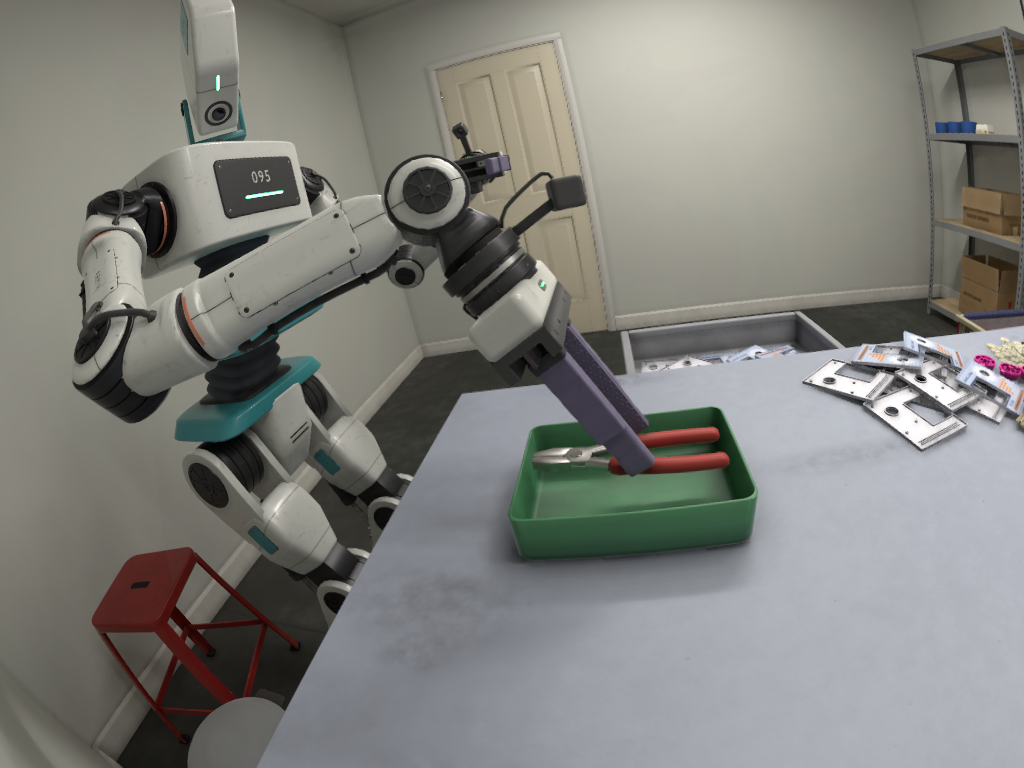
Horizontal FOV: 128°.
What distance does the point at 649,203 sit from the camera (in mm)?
2685

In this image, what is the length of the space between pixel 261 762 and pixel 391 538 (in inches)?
10.01

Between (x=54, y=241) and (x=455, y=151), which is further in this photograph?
(x=455, y=151)

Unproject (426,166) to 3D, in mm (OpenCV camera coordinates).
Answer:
(-59, -151, 290)

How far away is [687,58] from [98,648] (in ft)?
12.834

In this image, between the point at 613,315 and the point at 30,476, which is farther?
the point at 613,315

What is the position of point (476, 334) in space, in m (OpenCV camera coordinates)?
(-0.023, -0.032, 0.297)

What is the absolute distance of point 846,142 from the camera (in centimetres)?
219.8

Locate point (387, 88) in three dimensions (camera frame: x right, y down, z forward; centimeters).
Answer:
(-84.8, -201.2, 259.7)

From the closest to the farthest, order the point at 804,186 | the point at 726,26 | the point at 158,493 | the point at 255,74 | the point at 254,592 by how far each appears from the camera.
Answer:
the point at 158,493 → the point at 254,592 → the point at 255,74 → the point at 726,26 → the point at 804,186

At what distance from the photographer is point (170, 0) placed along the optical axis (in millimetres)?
1049

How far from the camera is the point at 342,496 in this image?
1.041 metres

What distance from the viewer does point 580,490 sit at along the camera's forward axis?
1.442 feet

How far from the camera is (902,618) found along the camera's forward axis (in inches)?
8.16

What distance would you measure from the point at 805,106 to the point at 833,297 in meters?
1.342

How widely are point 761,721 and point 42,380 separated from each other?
1.593m

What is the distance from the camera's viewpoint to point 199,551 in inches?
51.02

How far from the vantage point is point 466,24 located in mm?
2334

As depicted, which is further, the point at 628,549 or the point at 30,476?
the point at 30,476

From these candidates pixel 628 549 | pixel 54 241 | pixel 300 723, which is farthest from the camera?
pixel 54 241

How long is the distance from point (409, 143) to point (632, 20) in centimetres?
168.9

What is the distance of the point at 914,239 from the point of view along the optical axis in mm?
2332

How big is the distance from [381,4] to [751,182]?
272.7 cm
